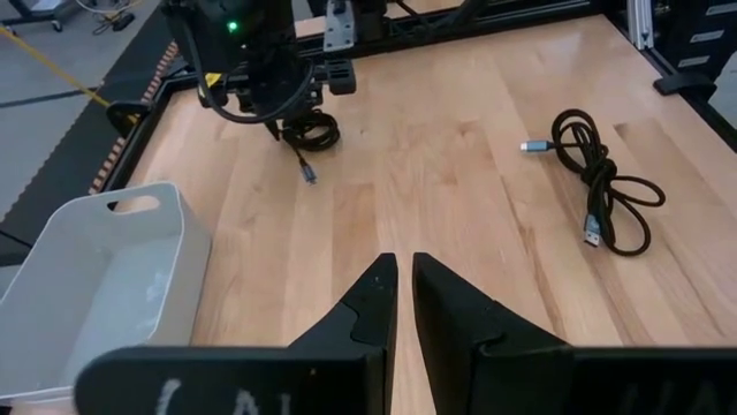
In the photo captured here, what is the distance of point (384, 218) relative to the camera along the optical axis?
0.403 m

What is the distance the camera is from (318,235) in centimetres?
40.4

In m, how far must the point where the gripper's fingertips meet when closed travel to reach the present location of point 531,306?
0.251

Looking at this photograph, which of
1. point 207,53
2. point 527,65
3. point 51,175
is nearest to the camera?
point 207,53

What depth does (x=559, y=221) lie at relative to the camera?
14.27 inches

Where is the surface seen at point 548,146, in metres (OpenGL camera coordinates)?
(0.194, 0.070, -0.408)

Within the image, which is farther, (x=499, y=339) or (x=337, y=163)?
(x=337, y=163)

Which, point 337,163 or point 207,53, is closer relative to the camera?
point 207,53

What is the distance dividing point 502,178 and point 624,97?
0.202 metres

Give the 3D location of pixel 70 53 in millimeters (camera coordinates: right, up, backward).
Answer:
(-2547, 1331, -3123)

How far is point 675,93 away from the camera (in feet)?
1.455

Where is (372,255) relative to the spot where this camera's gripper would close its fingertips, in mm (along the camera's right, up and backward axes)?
(-9, -26, -268)

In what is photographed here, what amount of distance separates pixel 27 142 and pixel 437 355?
319.8 cm

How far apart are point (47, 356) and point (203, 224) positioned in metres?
0.188

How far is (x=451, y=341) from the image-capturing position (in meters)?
0.071

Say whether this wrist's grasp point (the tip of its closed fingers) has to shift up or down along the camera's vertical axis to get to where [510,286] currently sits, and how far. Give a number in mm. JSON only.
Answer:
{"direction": "down", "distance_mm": 48}

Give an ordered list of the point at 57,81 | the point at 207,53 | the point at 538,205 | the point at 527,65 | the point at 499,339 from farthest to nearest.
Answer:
the point at 57,81 > the point at 527,65 > the point at 538,205 > the point at 207,53 > the point at 499,339

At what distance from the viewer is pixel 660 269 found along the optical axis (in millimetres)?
317

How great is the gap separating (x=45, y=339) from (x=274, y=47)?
36.0 centimetres

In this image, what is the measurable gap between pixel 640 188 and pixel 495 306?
387mm

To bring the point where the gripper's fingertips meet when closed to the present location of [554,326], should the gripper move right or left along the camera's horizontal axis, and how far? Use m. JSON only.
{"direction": "right", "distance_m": 0.140}

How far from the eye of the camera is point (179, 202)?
1.191ft

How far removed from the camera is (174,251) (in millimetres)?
421

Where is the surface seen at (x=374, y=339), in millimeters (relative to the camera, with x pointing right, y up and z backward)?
(1, -21, -61)

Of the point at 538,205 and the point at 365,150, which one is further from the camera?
the point at 365,150

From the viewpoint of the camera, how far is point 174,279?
1.096 feet
